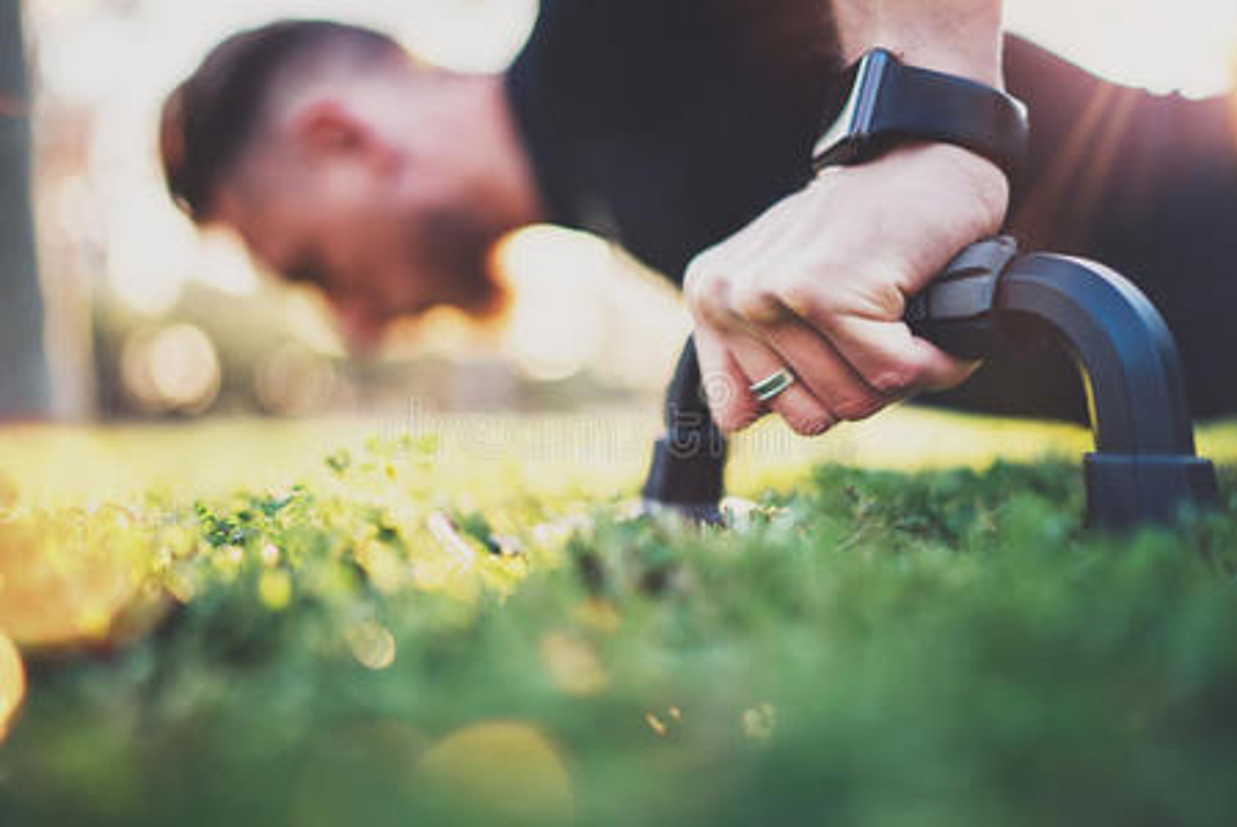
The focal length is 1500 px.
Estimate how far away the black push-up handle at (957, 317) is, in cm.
44.8
